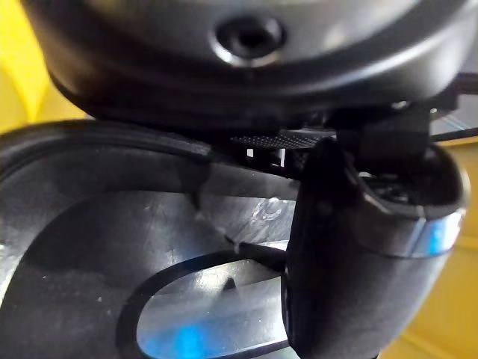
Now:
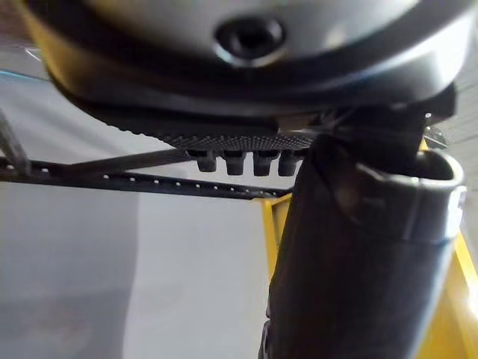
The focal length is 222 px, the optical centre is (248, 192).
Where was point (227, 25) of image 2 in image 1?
on the gripper
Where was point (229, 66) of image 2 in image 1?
moved
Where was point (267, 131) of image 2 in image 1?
on the gripper
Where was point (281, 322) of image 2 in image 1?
on the gripper
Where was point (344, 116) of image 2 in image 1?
on the gripper
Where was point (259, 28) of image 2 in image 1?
on the gripper
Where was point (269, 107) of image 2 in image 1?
on the gripper
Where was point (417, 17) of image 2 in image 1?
on the gripper
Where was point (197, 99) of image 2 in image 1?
on the gripper
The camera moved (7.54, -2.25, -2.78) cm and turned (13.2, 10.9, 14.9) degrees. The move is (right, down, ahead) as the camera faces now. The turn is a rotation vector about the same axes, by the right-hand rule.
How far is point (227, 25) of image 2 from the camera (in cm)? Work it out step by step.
In image 1: it moves with the camera, so can't triangulate
Depth by eye ≈ 3.6 cm
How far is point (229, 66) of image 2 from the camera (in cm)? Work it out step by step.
In image 1: it moved, so can't triangulate
Depth by eye ≈ 4.0 cm
